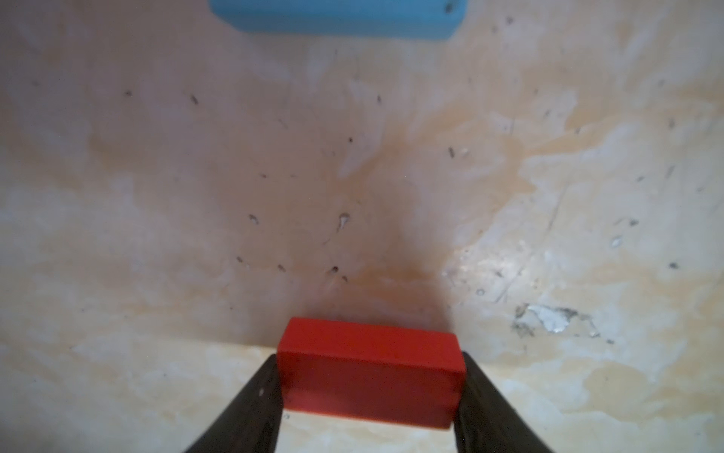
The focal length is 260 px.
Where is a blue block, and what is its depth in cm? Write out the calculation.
Position in the image: (262, 16)
Opposite edges: (223, 19), (462, 19)
Span in pixels = 462 − 223 = 239 px
Real span ≈ 5.9 cm
Distance from the camera = focal length × real span / span in pixels = 260 × 5.9 / 239 = 6.4 cm
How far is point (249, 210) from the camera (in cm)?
8.7
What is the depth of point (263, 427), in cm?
7.7
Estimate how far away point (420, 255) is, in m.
0.089
